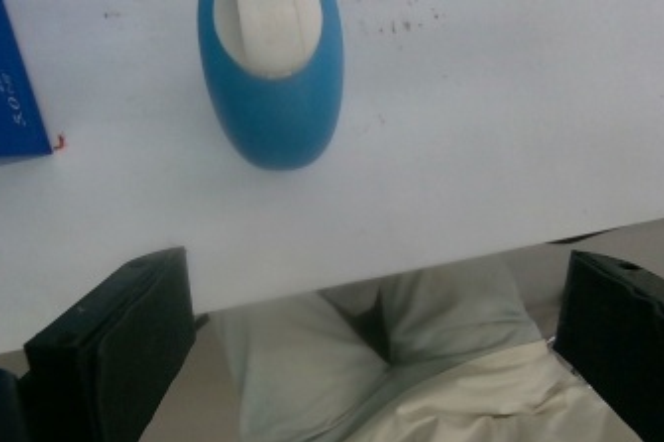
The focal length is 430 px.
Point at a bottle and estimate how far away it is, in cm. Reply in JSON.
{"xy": [272, 84], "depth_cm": 13.8}
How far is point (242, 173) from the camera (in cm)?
32.0
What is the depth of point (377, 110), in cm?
32.0
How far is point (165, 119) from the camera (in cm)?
30.7
